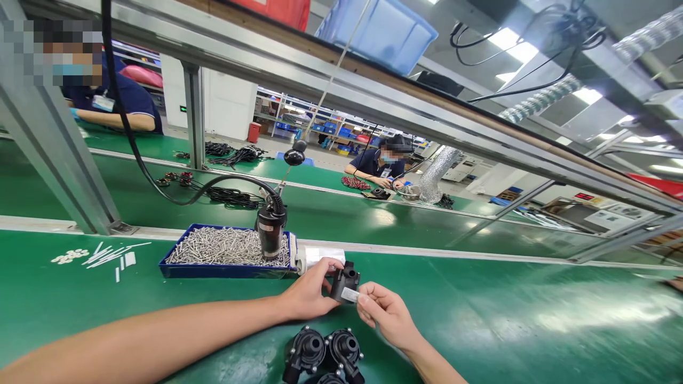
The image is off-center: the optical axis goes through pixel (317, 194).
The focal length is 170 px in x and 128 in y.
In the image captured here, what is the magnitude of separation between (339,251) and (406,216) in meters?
0.681

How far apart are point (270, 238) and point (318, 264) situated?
136 mm

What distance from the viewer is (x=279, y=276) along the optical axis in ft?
1.183

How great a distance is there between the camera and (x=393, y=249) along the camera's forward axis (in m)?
0.575

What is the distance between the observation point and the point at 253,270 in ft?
1.093

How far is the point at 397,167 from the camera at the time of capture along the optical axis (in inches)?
59.36

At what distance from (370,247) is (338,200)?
34.5 centimetres

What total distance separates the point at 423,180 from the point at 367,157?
2.040ft

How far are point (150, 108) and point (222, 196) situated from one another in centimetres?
85.7

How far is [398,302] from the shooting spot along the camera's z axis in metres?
0.286

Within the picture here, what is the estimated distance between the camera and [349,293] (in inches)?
11.33

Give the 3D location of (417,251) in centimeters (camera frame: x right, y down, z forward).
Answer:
(36.9, 28.0, 61.4)

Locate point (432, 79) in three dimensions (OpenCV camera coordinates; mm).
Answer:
(285, -371, 410)

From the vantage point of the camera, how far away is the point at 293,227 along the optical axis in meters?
0.618

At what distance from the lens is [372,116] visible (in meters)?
0.618

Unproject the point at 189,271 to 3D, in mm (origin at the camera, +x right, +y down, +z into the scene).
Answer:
(-241, 193, 315)

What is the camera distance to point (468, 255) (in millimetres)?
708
